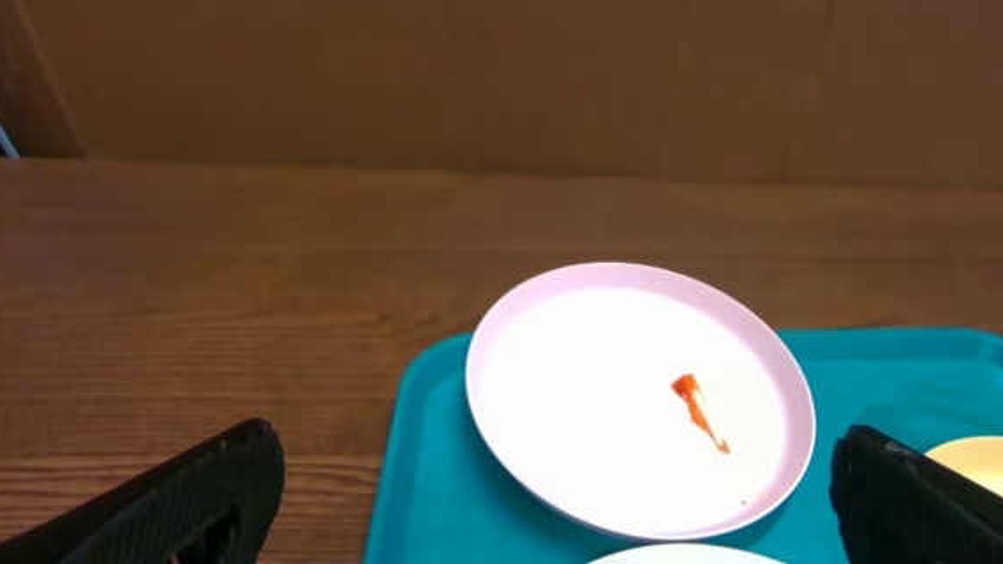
The white plate at (591, 369) less wide than 10 centimeters?
1: No
2: Yes
Answer: 1
What's the distance between the white plate at (591, 369) and the wooden table at (201, 282)?
1: 82.1 centimeters
2: 28.9 centimeters
3: 48.7 centimeters
Answer: 2
From the camera's point of view, which is nearer: the white plate at (591, 369) or the wooden table at (201, 282)?
1: the wooden table
2: the white plate
Answer: 2
Depth estimate for the turquoise tray at (908, 392), please.
1: 35.2 centimeters
2: 9.8 centimeters
3: 18.6 centimeters
Answer: 1
